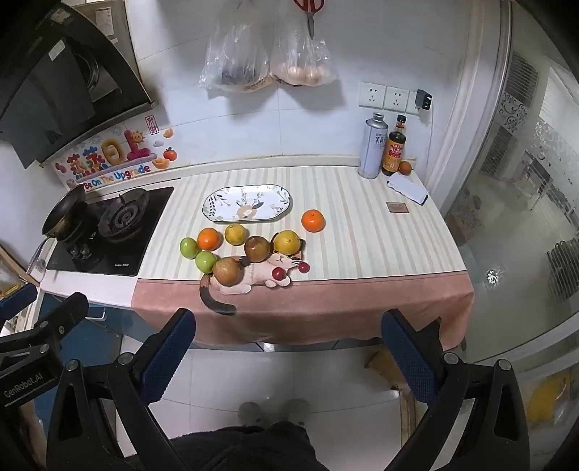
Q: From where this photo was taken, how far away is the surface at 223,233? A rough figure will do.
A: 64 centimetres
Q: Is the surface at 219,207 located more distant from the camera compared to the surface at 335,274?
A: Yes
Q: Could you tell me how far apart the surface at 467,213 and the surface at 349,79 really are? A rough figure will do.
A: 64 centimetres
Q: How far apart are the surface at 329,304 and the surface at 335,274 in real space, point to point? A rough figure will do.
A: 8 centimetres
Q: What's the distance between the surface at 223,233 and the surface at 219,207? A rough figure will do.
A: 11 centimetres
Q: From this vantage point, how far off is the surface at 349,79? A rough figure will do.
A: 54 centimetres
